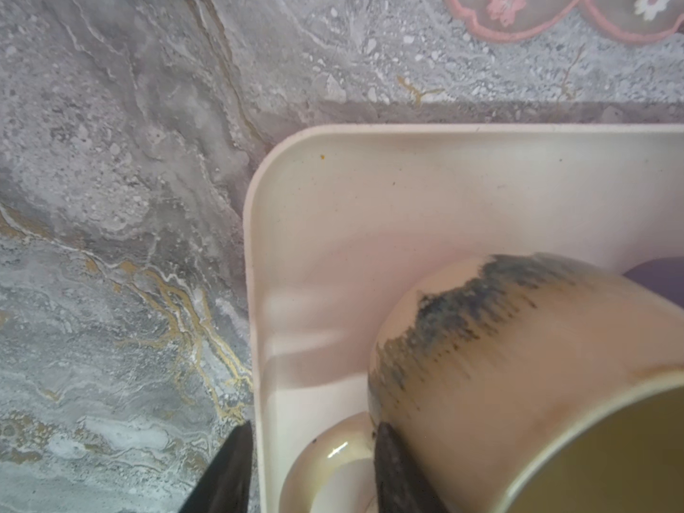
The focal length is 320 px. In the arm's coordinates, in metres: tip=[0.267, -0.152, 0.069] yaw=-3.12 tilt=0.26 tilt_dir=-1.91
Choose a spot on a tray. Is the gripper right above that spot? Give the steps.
Tray: at (369, 204)
Spot straight below the gripper: (298, 344)
Offset right in the image ~ 0.031 m
Offset up in the image ~ 0.060 m
Image right, in the arm's axes = (cos(yaw), sin(yaw)) = (cos(-3.12), sin(-3.12)) = (-1.000, -0.022)
Image up, in the arm's axes = (-sin(yaw), cos(yaw)) = (0.022, -1.000)
Move = offset right * image right + offset up * image up = 0.031 * (-1.000, -0.022) + 0.060 * (0.022, -1.000) = (-0.030, -0.061) m
Goal = tip + move = (0.267, -0.152) + (-0.030, -0.061) = (0.237, -0.213) m
Distance to move = sqrt((-0.030)**2 + (-0.061)**2) = 0.068 m
Lined up (within 0.02 m)? 0.068 >= 0.02, so no
